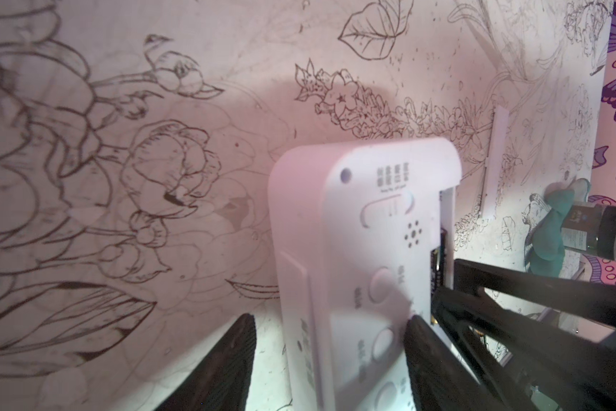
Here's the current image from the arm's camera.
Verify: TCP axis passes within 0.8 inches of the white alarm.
no

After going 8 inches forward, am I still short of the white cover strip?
no

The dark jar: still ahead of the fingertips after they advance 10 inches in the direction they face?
no

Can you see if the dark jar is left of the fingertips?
no

